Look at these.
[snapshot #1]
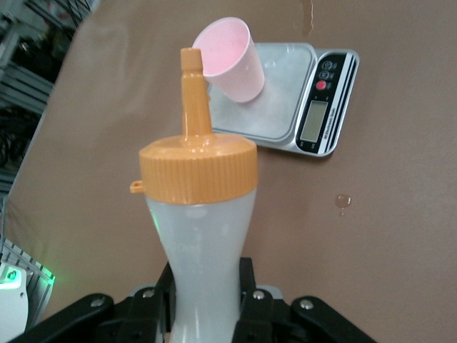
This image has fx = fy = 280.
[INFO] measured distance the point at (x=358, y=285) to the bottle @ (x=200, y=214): 10.9 in
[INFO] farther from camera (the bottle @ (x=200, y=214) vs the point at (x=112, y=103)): The point at (x=112, y=103)
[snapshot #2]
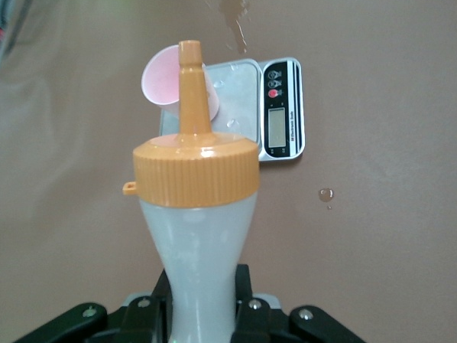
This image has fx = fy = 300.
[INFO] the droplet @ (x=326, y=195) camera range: 14.3 in
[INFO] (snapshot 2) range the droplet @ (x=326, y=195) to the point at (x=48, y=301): 17.3 in
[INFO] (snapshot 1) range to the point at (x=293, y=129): 13.8 in
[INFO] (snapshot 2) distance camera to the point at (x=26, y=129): 22.6 in
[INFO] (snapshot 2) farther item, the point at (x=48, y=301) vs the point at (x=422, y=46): The point at (x=48, y=301)
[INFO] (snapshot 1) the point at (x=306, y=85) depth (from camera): 14.1 in
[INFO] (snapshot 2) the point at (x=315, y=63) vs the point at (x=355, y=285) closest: The point at (x=355, y=285)
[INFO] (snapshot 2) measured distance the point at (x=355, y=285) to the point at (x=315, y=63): 11.6 in
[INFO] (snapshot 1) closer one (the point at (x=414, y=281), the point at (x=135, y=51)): The point at (x=414, y=281)
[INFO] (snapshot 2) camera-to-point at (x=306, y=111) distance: 15.9 in
